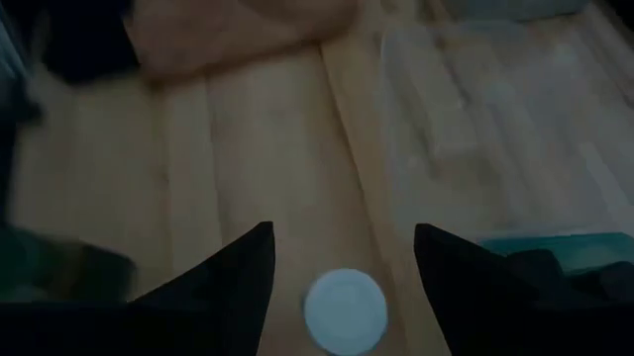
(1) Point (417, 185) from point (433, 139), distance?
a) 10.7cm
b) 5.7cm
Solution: b
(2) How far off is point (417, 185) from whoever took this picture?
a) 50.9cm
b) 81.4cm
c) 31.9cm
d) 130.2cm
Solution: c
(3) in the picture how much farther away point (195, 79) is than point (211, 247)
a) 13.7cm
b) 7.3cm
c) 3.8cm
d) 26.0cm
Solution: b
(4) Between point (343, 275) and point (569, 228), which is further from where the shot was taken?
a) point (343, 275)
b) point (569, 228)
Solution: b
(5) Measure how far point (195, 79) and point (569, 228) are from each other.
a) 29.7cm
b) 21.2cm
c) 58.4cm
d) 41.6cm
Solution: d
